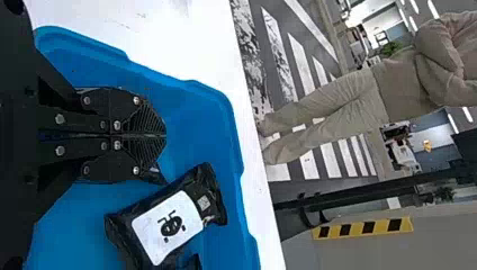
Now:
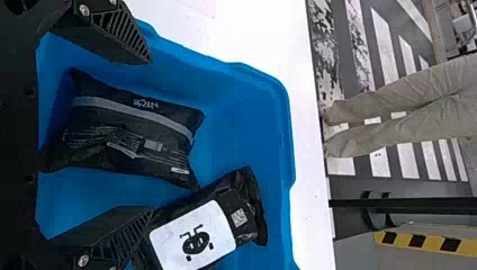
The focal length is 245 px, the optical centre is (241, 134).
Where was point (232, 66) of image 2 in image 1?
[187, 84]
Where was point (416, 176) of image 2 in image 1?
[339, 175]
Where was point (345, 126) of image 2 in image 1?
[277, 136]
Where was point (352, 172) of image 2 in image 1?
[288, 177]
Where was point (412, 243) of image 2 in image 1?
[341, 233]
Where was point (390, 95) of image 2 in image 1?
[310, 103]
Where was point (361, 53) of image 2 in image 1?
[284, 71]
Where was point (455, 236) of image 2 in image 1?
[370, 219]
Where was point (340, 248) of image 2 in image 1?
[285, 247]
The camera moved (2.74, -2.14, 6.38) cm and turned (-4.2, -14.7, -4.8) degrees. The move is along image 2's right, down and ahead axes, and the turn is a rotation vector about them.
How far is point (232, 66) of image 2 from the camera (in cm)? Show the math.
In image 1: (187, 84)
Lens distortion: small
Corrected for the turn = (187, 84) rotated by (4.2, 14.7, 4.8) degrees = (255, 64)
Shift in x = 255 - 232 = 23 px
Pixels from centre = 255 - 241 = 14 px
Depth = (focal length · move right - pixels from centre · move ahead) / shift = (245 · 2.74 - 14 · 6.38) / 23 = (671.3 - 89.32) / 23 = 581.98 / 23 = 25.3 cm
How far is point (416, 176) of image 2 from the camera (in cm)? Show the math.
In image 1: (339, 175)
Lens distortion: small
Corrected for the turn = (339, 175) rotated by (4.2, 14.7, 4.8) degrees = (417, 173)
Shift in y = 173 - 176 = -3 px, too small to triangulate
Depth ≈ 301.1 cm
